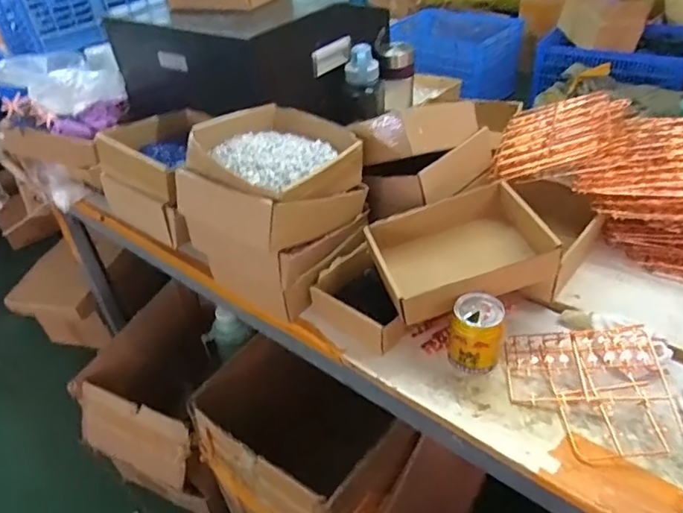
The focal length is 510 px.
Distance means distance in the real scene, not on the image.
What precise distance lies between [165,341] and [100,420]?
0.245 metres

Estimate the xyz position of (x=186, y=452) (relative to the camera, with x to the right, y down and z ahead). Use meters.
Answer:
(-0.311, 0.393, 1.004)

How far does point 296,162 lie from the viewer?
2.364 feet

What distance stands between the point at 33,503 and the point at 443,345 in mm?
1190

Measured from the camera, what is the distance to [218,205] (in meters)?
0.684

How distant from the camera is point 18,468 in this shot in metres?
1.330

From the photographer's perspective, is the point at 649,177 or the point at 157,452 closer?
the point at 649,177

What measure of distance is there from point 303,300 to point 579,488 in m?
0.398

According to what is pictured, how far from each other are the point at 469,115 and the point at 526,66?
1.694 m

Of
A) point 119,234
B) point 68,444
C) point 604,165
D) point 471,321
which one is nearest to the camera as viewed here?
point 471,321

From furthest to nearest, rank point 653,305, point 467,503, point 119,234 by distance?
point 467,503, point 119,234, point 653,305

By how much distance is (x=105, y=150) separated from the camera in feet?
2.615

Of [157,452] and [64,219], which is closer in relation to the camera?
[157,452]

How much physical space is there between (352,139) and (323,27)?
245mm

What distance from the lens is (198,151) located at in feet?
2.229

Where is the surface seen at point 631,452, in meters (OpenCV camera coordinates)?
(0.313, 0.212, 0.571)

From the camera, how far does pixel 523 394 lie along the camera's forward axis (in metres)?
0.636

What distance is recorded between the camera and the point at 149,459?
105.0 centimetres

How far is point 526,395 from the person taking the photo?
634 mm

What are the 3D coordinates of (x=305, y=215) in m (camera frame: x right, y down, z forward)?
(-0.049, -0.054, 0.677)

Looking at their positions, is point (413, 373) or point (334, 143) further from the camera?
point (334, 143)

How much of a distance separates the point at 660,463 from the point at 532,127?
0.565 meters

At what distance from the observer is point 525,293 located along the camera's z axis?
2.433ft
